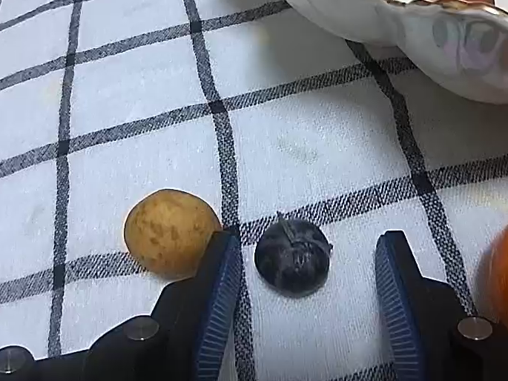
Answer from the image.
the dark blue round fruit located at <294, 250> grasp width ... 2.0 cm
